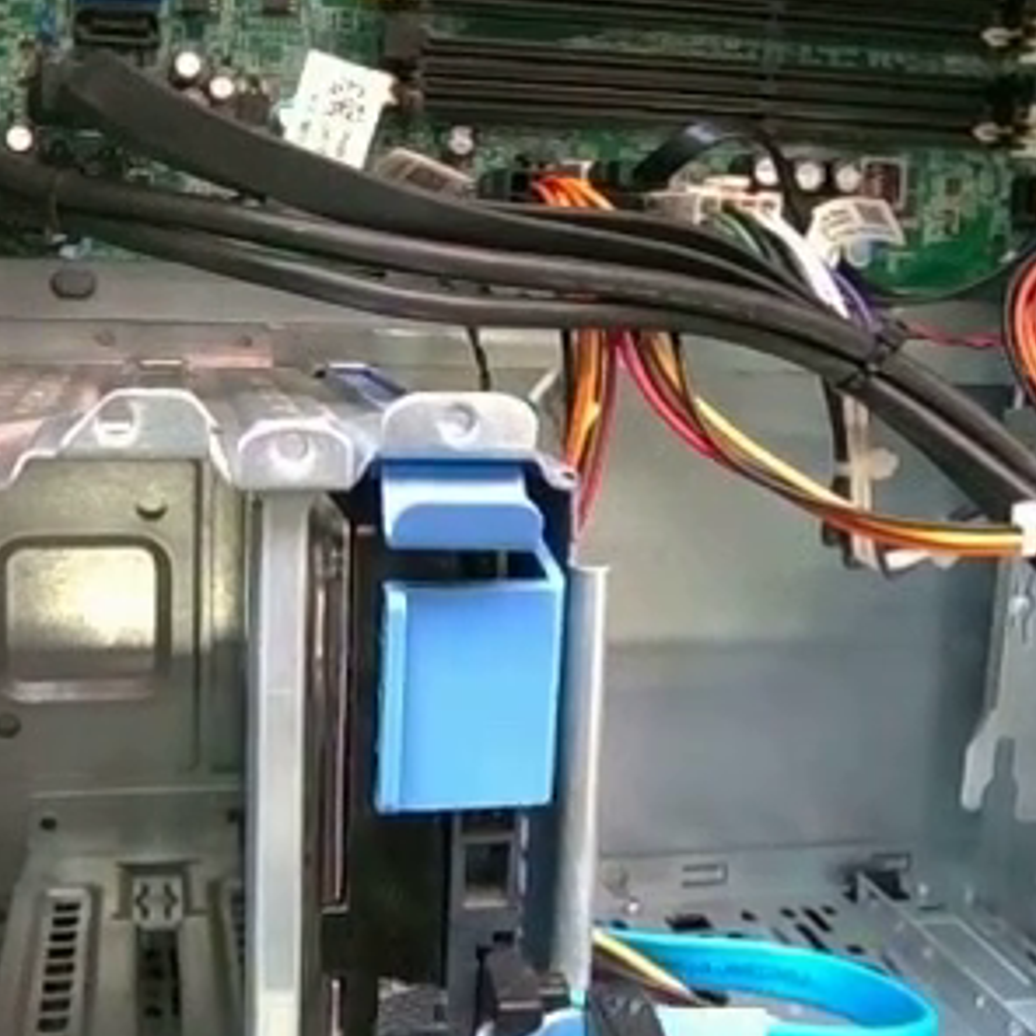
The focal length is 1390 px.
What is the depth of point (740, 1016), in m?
0.16
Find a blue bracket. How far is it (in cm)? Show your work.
Position in the image: (470, 649)
Edges: (467, 808), (476, 462)
Apparent span = sqrt((476 - 467)**2 + (808 - 462)**2) = 346 px
Actual span ~ 4.0 cm
Distance = focal length * actual span / apparent span = 1390 * 4.0 / 346 = 16.1 cm
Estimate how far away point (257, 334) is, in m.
0.29
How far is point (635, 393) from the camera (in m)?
0.33
